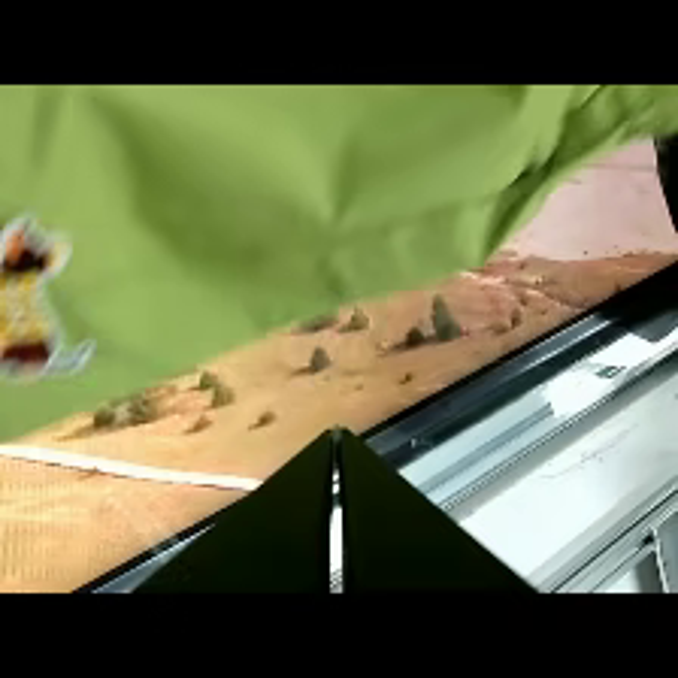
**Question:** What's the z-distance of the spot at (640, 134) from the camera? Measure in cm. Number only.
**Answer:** 46.1

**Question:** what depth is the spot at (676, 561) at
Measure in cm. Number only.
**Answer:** 51.1

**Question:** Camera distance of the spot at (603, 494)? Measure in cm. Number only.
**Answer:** 47.9

